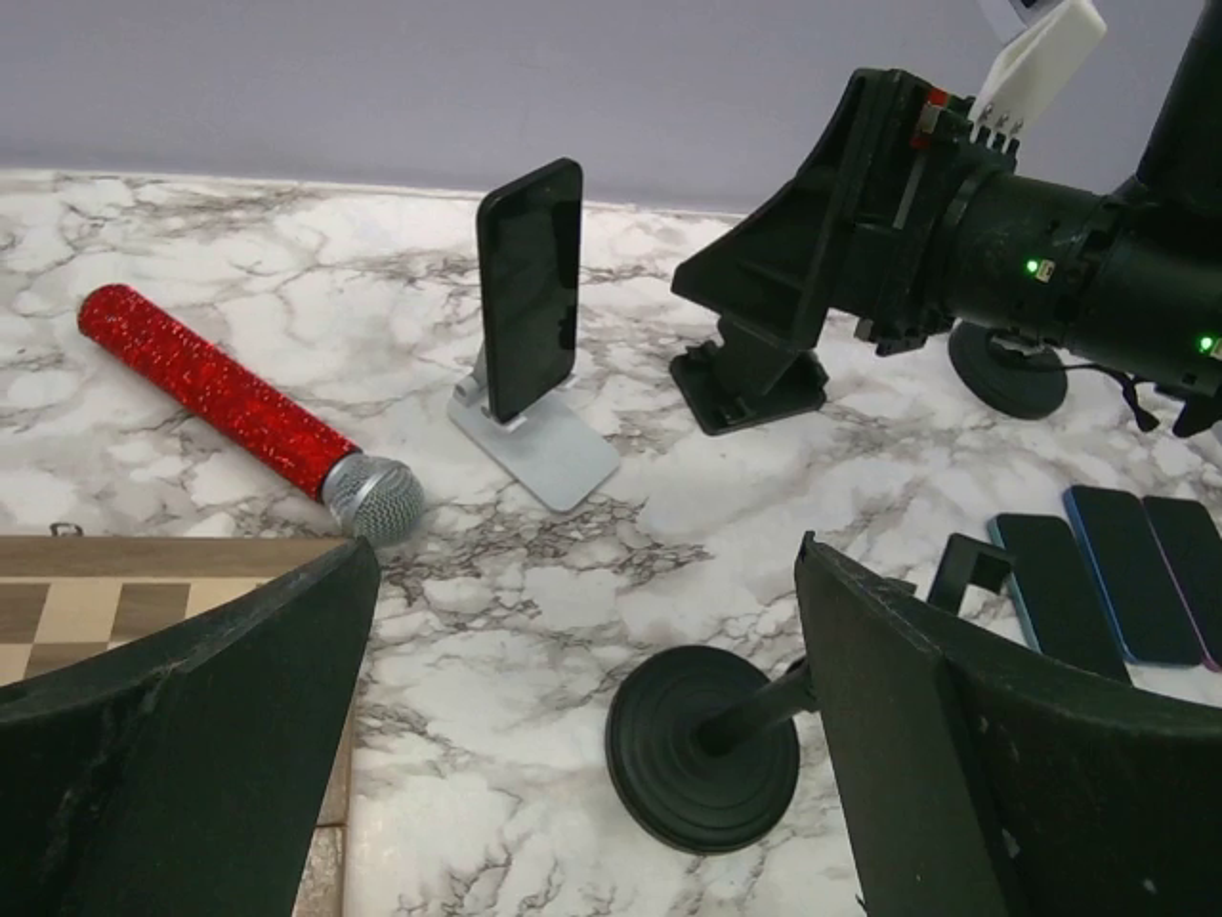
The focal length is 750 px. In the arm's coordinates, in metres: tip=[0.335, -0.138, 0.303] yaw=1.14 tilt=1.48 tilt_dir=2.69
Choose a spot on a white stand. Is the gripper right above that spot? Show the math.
White stand: at (545, 447)
Spot straight below the gripper: (453, 812)
Offset right in the image: about 0.031 m
Offset up in the image: about 0.222 m
Image right, in the arm's axes = (cos(yaw), sin(yaw)) = (cos(1.14), sin(1.14)) = (0.418, 0.909)
Image up, in the arm's axes = (-sin(yaw), cos(yaw)) = (-0.909, 0.418)
Move = offset right * image right + offset up * image up = 0.031 * (0.418, 0.909) + 0.222 * (-0.909, 0.418) = (-0.189, 0.121) m
Target = tip + move = (0.335, -0.138) + (-0.189, 0.121) = (0.146, -0.017) m
Distance to move = sqrt((-0.189)^2 + 0.121^2) = 0.224 m
Lined up (within 0.02 m)? 0.224 >= 0.02, so no
